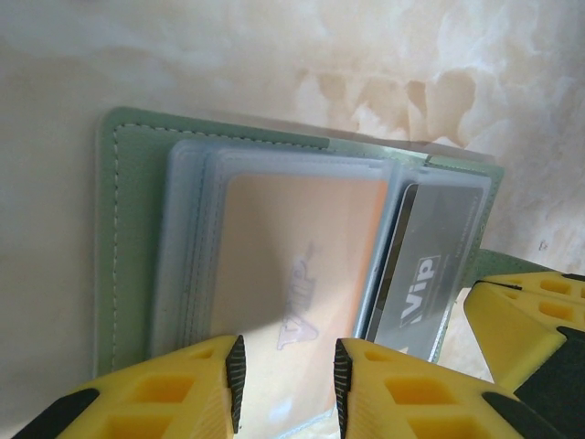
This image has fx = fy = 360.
Question: What distance separates the surface at column 66, row 327 from the surface at column 492, row 396? A rough figure will do.
Answer: 9 cm

Question: Which is farther from the spot the photo was taken from, the surface at column 500, row 257 or the surface at column 308, row 199?
Answer: the surface at column 500, row 257

Question: Estimate depth: the surface at column 436, row 162. A rough figure will do.
Answer: 14 cm

Question: For this photo, is the surface at column 66, row 327 or the surface at column 405, row 122 closer to the camera?
Answer: the surface at column 66, row 327

Question: How much is the distance from the surface at column 500, row 257 to the surface at column 436, row 162? A rough figure will do.
Answer: 8 cm

Question: Which one is more in the foreground, the surface at column 492, row 396 or the surface at column 515, row 191?
Answer: the surface at column 492, row 396

